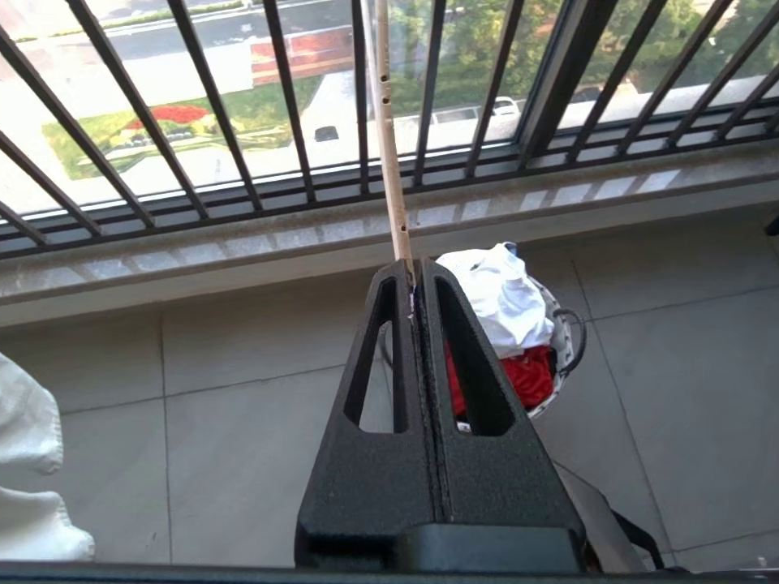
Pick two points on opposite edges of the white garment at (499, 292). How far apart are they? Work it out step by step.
Actual size ≈ 23.9 cm
Edge pixels: (472, 250), (534, 346)
Size in pixels = √((534 − 472)² + (346 − 250)²) = 114 px
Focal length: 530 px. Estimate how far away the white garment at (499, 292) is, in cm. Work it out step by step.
Depth = focal length × actual size / size in pixels = 530 × 23.9 / 114 = 111.1 cm
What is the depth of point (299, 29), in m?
0.82
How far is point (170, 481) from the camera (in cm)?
135.4
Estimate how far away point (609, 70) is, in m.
1.05
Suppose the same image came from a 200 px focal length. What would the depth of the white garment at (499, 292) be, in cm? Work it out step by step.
Depth = focal length × actual size / size in pixels = 200 × 23.9 / 114 = 41.9 cm
